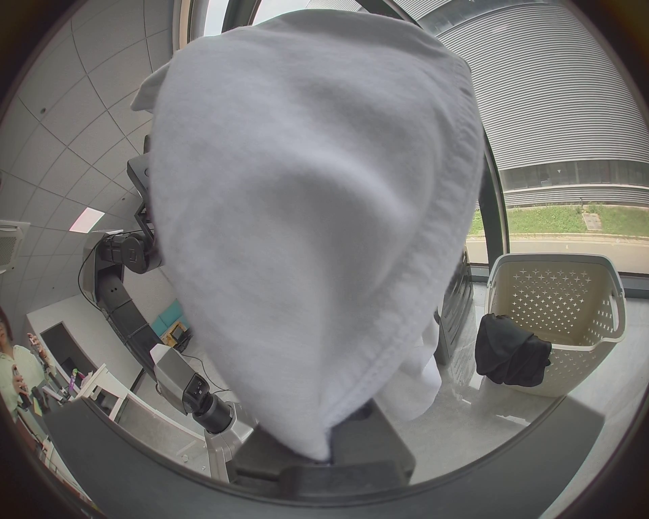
From where this photo was taken, how far away is point (231, 410)?
1: 57 inches
2: 119 inches
3: 28 inches
4: 13 inches
Answer: 4: 13 inches
